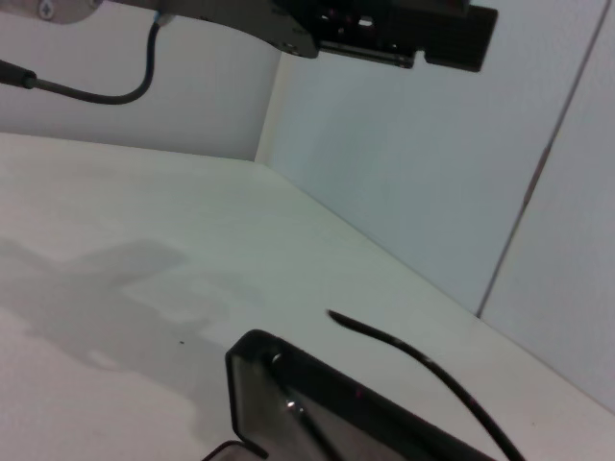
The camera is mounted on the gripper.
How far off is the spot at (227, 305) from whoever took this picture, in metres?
0.399 metres
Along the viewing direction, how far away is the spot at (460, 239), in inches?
20.3 inches
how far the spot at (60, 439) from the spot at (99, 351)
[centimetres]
6.7 centimetres
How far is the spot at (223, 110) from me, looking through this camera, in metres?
0.716 metres
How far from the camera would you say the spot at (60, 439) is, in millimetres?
257 millimetres
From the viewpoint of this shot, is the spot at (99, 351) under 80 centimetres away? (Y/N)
Y
